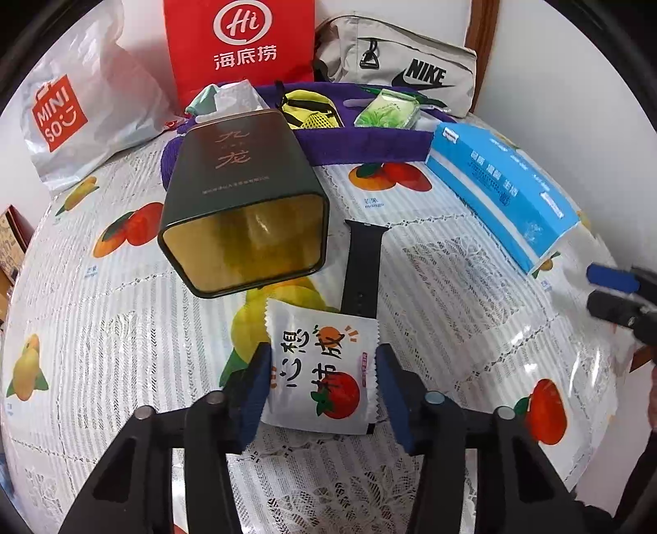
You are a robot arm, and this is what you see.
more remote of point (x=129, y=369) and the green wipes pack at pixel (x=388, y=111) = the green wipes pack at pixel (x=388, y=111)
camera proximity point (x=493, y=403) vs the purple cloth at pixel (x=361, y=140) = point (x=493, y=403)
the crumpled pale bag at pixel (x=224, y=99) distance to camera = 0.143 m
